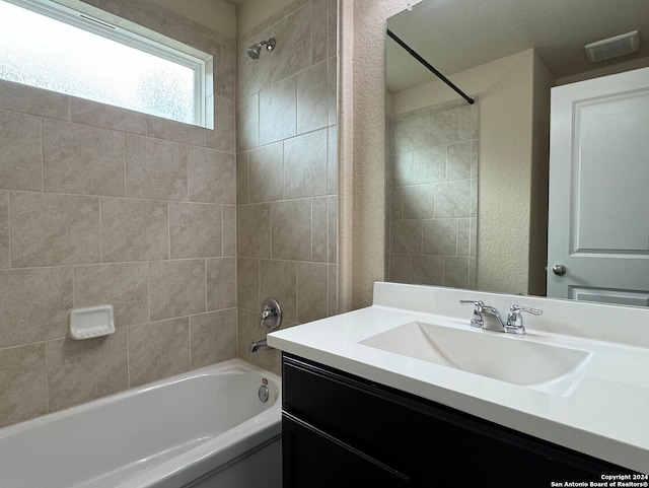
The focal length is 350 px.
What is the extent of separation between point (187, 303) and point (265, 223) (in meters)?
0.57

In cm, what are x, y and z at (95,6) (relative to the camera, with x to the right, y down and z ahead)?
(-97, -100, 146)

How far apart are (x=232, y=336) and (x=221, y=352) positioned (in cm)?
10

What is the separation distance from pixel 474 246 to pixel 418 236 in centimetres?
21

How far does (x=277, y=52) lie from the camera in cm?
166

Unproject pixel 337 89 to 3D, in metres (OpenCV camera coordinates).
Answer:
(0.05, -0.63, 1.41)

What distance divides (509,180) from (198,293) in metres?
1.50

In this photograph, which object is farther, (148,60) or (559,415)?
(148,60)

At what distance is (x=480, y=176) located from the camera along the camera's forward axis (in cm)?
116

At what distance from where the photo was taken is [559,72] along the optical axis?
98 centimetres

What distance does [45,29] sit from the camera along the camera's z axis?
57.1 inches

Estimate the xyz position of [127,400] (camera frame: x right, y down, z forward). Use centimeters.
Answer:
(-88, 69, 154)

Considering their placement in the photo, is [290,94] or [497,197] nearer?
[497,197]

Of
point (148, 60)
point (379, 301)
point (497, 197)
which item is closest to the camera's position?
point (497, 197)

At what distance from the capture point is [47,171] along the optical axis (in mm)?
1352

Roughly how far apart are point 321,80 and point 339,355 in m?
1.15

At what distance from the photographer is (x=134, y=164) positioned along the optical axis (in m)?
1.57

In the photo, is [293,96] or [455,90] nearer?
[455,90]

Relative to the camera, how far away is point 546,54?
1.02 meters

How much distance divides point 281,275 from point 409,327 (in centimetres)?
75

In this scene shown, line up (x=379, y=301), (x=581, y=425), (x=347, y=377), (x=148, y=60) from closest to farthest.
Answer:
(x=581, y=425)
(x=347, y=377)
(x=379, y=301)
(x=148, y=60)

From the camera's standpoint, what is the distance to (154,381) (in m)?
1.66

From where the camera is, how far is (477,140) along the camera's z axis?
1158 mm
